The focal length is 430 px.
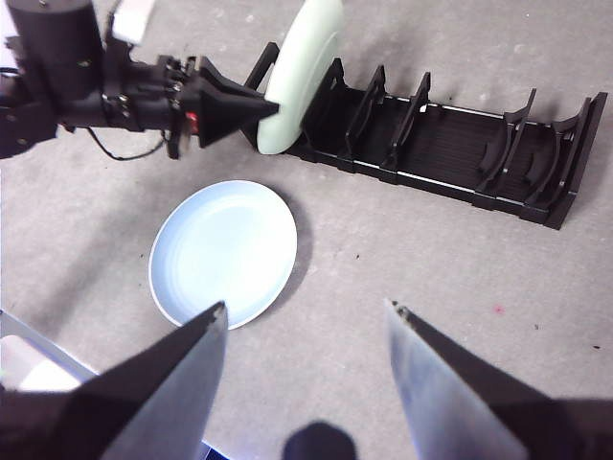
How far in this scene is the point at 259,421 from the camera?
1.524 ft

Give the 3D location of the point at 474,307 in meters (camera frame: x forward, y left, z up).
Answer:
(0.449, -0.166, -0.081)

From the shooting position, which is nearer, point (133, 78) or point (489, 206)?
point (133, 78)

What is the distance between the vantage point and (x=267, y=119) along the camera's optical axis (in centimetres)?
44.7

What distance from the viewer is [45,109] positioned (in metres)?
0.366

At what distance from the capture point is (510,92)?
0.535 meters

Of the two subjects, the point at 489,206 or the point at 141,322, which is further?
the point at 141,322

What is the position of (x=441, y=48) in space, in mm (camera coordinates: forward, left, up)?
(591, -173, 246)

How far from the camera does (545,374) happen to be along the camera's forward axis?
409 millimetres

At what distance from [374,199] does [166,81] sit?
268 mm

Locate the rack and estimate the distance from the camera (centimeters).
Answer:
[431,148], 52.8 centimeters

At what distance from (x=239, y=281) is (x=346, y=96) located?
283 millimetres

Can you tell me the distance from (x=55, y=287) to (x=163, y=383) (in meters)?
0.628

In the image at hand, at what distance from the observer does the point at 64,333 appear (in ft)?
1.892

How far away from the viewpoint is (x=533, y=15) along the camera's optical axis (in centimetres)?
56.9

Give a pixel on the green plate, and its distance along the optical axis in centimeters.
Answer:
(301, 72), 41.9 centimeters

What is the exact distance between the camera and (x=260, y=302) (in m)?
0.514

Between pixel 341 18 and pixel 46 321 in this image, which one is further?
pixel 46 321

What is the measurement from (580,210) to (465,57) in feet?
0.819

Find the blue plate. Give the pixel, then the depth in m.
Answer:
(223, 251), 0.560 m
